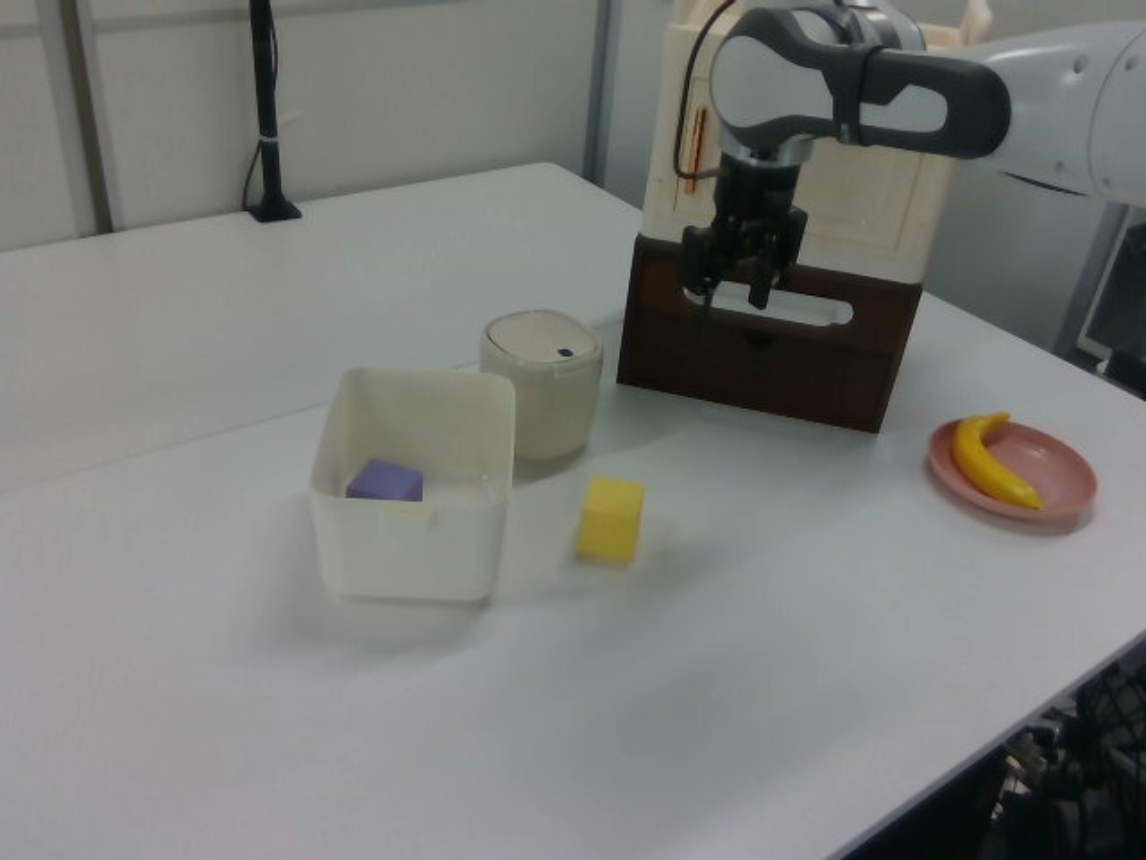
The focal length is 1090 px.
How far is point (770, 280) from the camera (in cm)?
108.9
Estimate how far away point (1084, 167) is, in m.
0.671
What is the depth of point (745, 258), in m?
1.049
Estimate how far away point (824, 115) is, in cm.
77.0
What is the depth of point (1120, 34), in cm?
65.7
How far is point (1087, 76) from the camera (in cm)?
65.5
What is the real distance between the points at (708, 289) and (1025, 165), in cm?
37.9
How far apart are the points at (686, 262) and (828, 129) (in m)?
0.264
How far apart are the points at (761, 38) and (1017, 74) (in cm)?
19.4
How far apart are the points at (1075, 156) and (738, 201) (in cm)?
36.0
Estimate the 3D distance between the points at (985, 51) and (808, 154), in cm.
28.3
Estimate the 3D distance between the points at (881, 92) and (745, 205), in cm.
26.7
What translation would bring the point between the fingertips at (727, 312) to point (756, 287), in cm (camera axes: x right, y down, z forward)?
3.1, -2.7, 1.1
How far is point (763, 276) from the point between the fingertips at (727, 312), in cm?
5.1
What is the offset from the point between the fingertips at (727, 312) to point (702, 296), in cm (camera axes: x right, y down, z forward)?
-3.1, -1.0, -4.7
